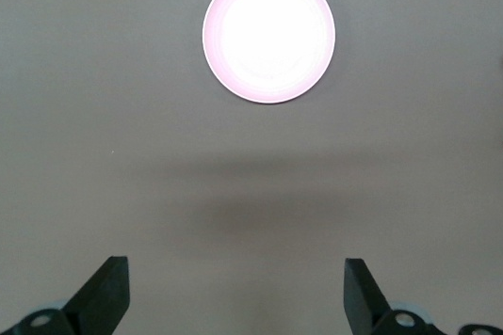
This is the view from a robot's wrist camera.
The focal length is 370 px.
Quick one: gripper-relative move to the pink plate at <269, 29>, all three components?
1: 1 inch to the right, then 7 inches up, then 16 inches forward 2: 1 inch to the left, then 7 inches up, then 16 inches forward 3: 1 inch to the left, then 7 inches down, then 16 inches forward 4: 1 inch to the right, then 7 inches down, then 16 inches forward
Answer: 1
